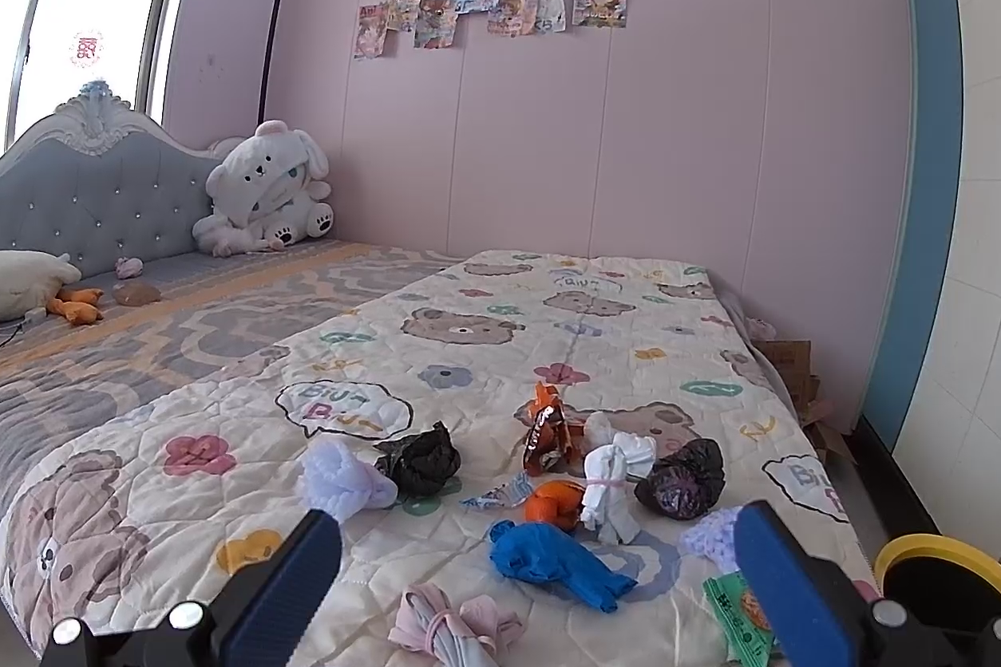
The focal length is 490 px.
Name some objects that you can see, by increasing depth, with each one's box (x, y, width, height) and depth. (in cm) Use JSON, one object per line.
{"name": "blue cloth", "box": [489, 521, 148, 92], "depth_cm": 32.1}
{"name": "white cloth", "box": [301, 438, 97, 86], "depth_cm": 34.9}
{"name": "white cloth", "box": [580, 442, 61, 102], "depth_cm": 38.7}
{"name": "black plastic bag", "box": [635, 438, 91, 83], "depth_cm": 40.9}
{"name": "black plastic bag", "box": [375, 421, 86, 77], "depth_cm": 41.4}
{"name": "white cloth", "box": [584, 412, 73, 67], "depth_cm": 48.7}
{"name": "cardboard box", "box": [754, 341, 61, 73], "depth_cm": 151.1}
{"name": "cardboard box", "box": [804, 422, 50, 42], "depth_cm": 155.0}
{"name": "white plush toy", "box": [192, 120, 142, 136], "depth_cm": 180.0}

